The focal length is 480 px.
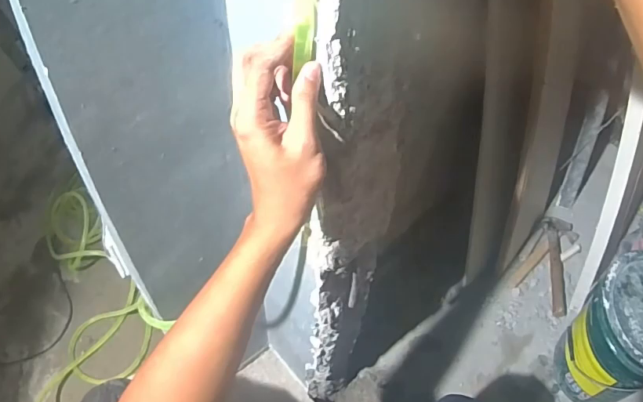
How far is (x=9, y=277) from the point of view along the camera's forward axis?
1302 mm

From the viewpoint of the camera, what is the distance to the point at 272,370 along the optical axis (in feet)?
3.408

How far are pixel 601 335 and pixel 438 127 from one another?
1.821ft

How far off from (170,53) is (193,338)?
0.882 ft

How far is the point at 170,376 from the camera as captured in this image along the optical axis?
394 mm

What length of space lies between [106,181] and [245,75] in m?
0.208

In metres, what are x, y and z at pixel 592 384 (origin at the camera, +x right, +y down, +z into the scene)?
(0.615, 0.410, 0.899)

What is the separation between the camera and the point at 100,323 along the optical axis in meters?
1.211

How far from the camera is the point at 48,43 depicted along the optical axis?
1.111 feet

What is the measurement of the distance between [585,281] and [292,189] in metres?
1.005

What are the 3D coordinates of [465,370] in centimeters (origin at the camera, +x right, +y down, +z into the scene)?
(35.7, 41.3, 109.1)

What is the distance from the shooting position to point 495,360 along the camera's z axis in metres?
1.099

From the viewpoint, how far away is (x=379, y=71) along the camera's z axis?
1.423ft

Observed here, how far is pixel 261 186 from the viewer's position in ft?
1.315

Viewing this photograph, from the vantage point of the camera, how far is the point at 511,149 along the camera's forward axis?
96.4cm

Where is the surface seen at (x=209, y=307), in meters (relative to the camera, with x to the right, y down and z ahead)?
(-0.095, 0.093, 0.402)
